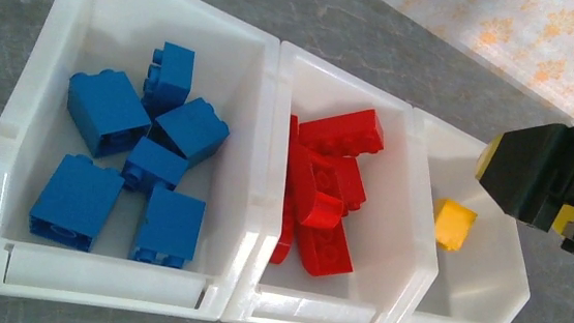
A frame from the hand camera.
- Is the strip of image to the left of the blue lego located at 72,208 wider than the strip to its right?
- no
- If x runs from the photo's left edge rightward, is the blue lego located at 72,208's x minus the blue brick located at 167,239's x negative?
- yes
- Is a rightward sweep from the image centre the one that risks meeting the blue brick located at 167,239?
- no
